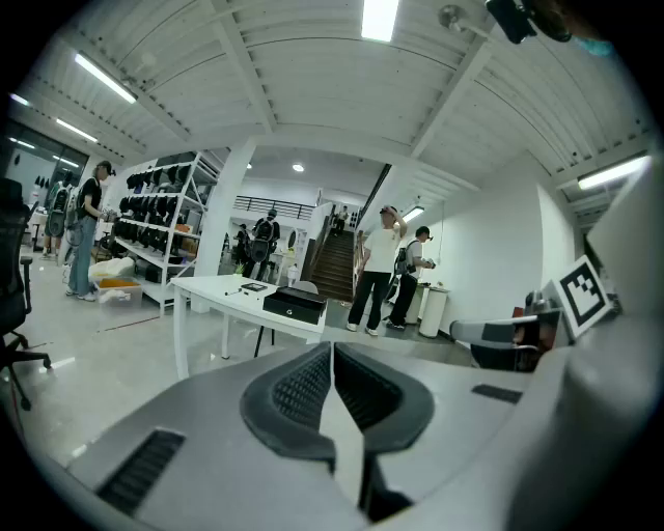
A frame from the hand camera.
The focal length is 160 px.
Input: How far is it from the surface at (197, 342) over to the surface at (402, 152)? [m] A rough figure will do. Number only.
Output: 3.38
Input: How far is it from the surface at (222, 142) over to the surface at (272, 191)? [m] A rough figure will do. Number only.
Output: 6.04
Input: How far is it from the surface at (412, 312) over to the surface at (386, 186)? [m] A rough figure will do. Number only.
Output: 2.60
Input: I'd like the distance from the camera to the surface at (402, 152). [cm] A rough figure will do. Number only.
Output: 179
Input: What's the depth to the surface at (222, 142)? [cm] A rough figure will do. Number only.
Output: 192
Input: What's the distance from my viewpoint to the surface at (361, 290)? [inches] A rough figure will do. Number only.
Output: 79
